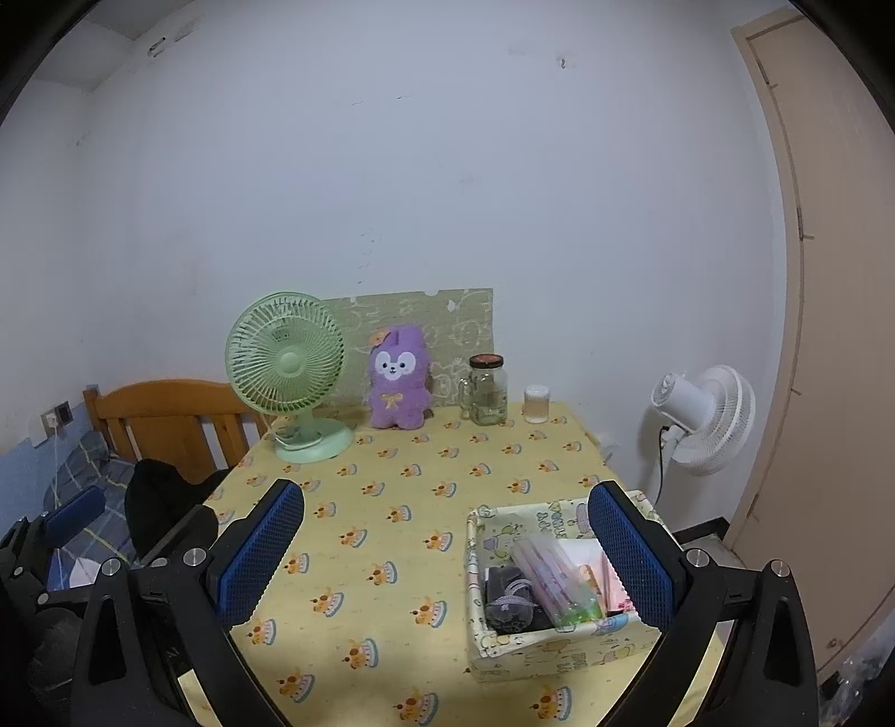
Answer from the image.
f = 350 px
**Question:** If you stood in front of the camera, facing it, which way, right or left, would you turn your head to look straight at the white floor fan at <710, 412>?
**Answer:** left

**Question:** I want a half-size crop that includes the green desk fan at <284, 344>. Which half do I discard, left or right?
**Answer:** right

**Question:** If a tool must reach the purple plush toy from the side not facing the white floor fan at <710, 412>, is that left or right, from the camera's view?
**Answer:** left

